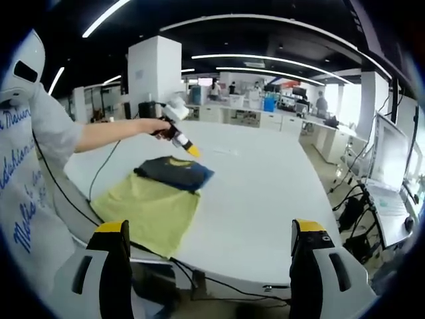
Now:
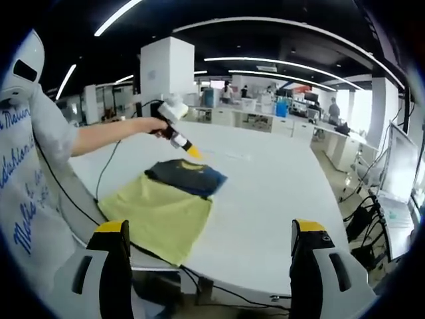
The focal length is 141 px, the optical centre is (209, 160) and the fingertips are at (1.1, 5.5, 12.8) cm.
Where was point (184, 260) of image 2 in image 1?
[174, 252]
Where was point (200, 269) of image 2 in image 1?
[191, 262]
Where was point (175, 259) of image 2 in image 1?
[165, 252]
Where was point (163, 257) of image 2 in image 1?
[154, 251]
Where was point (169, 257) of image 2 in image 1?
[159, 250]
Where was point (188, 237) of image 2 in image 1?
[177, 230]
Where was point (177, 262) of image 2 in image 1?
[167, 255]
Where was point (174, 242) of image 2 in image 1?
[165, 236]
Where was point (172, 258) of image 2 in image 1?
[162, 251]
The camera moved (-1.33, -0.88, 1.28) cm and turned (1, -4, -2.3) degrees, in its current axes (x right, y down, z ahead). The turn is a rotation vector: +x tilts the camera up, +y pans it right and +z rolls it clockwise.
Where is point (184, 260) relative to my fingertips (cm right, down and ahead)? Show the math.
Same point in image 1: (174, 252)
Lens distortion: too large to triangulate
Depth by eye ≈ 25.4 cm
Right of the camera ≈ -5.6 cm
Down from the camera ≈ 22.3 cm
Offset = (right, down, depth) − fingertips = (-5.6, 22.3, 25.4) − (1.1, 5.5, 12.8) = (-6.7, 16.8, 12.6) cm
Between the fingers? no
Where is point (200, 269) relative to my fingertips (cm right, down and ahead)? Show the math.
Same point in image 1: (191, 262)
Lens distortion: too large to triangulate
Depth by eye ≈ 23.5 cm
Right of the camera ≈ -1.9 cm
Down from the camera ≈ 23.4 cm
Offset = (right, down, depth) − fingertips = (-1.9, 23.4, 23.5) − (1.1, 5.5, 12.8) = (-3.0, 17.9, 10.7) cm
Between the fingers? no
